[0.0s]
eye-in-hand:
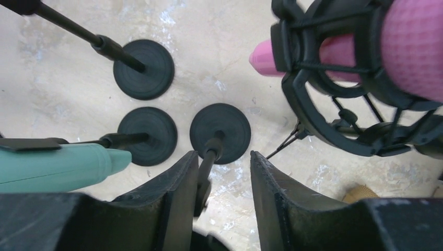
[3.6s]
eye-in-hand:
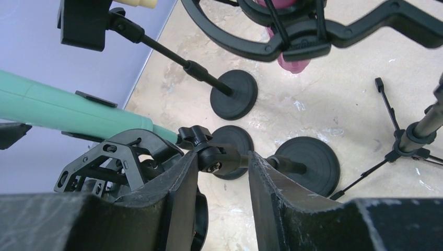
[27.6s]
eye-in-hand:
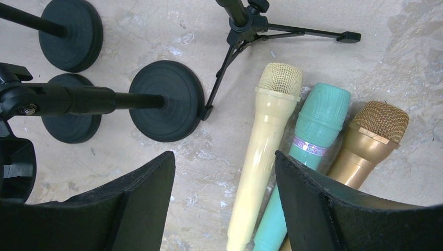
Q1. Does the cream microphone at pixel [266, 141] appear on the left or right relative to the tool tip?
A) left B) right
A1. B

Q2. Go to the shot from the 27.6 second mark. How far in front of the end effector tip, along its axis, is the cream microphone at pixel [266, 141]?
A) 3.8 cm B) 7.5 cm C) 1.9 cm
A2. B

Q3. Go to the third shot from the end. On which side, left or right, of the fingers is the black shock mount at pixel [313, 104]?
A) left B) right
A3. B

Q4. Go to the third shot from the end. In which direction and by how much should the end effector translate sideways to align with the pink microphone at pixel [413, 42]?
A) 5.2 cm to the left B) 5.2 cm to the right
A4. B

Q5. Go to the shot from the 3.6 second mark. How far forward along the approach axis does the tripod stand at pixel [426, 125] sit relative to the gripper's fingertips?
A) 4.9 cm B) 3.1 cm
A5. B

